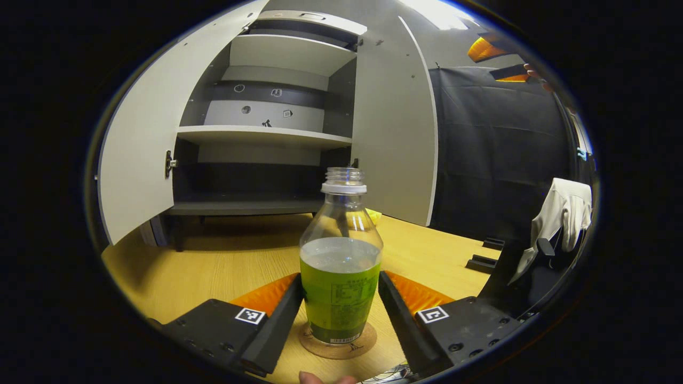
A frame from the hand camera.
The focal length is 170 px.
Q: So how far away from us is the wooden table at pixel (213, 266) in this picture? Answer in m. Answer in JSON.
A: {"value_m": 0.243}
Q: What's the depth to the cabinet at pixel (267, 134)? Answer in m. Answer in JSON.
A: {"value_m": 0.340}
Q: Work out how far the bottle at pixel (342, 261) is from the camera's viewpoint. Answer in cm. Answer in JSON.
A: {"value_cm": 9.8}
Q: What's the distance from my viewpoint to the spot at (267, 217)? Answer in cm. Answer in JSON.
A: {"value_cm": 61.1}
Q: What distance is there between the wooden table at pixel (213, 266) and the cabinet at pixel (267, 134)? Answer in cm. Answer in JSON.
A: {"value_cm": 34.7}
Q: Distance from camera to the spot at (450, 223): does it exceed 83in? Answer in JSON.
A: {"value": false}
